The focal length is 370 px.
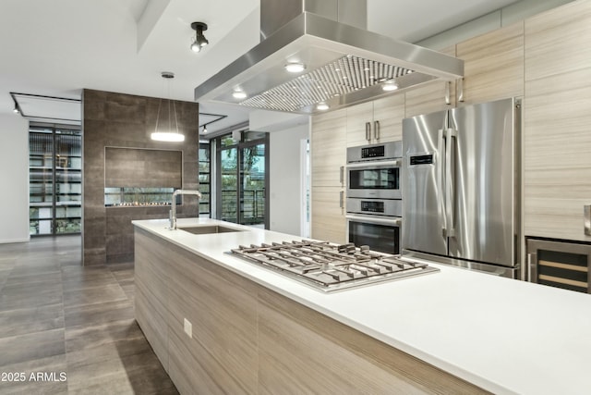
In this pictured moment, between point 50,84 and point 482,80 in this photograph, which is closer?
point 482,80

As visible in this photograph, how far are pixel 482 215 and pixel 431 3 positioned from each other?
5.77 feet

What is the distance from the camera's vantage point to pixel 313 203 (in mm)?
4531

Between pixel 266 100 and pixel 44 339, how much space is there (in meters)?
2.66

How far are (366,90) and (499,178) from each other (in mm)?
1240

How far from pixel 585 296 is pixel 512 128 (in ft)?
5.22

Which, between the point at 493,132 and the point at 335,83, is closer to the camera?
the point at 335,83

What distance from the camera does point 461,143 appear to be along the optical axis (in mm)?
2795

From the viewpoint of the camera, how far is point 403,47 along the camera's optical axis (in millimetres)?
1512

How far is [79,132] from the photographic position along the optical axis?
9.46m

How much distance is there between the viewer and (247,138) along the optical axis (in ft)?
28.9

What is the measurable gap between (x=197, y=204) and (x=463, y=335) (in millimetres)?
6418

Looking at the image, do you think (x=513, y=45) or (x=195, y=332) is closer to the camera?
(x=195, y=332)

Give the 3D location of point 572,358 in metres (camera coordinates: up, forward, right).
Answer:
(-0.32, 0.74, 0.55)

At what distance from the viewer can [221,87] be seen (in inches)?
76.3

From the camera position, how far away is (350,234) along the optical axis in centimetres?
394

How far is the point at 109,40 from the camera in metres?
3.93

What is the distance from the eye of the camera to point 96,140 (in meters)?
5.94

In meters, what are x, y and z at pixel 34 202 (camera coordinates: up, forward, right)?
(-0.11, 8.94, -6.29)

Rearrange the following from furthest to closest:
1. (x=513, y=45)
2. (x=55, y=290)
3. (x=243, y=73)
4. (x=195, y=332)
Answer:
(x=55, y=290) → (x=513, y=45) → (x=195, y=332) → (x=243, y=73)

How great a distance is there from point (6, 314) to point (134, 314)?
1236mm

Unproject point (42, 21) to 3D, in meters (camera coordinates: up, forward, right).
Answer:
(1.66, 3.52, -2.40)

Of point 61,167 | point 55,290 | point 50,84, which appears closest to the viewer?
point 55,290
